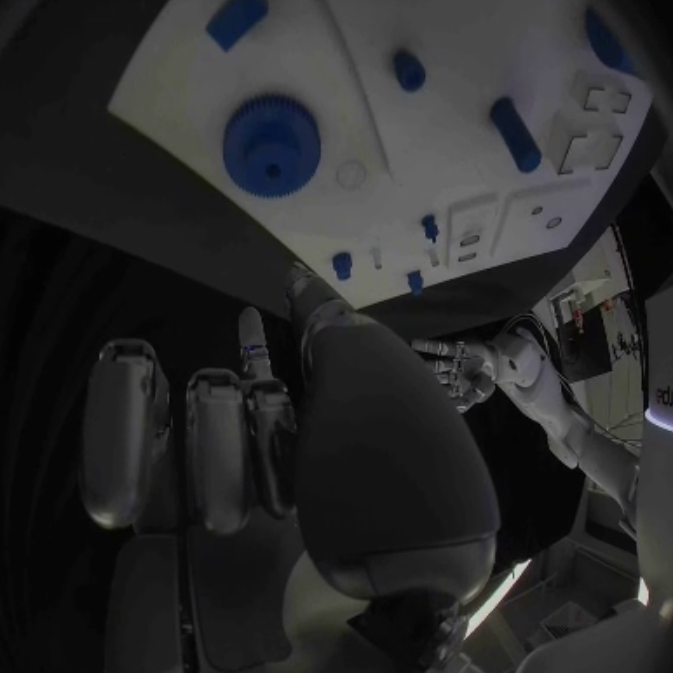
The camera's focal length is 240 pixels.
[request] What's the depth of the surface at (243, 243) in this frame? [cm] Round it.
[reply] 21 cm
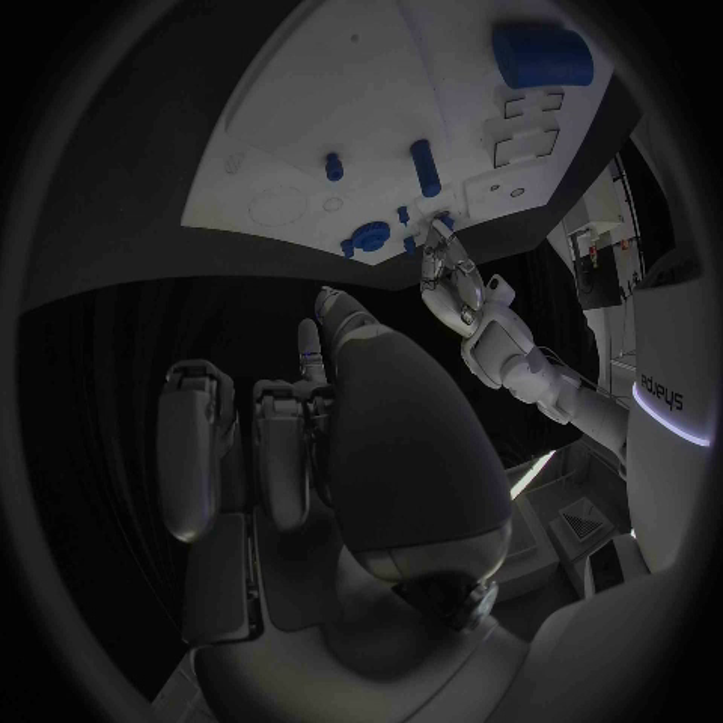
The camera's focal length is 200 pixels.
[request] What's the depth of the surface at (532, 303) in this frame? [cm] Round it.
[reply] 105 cm
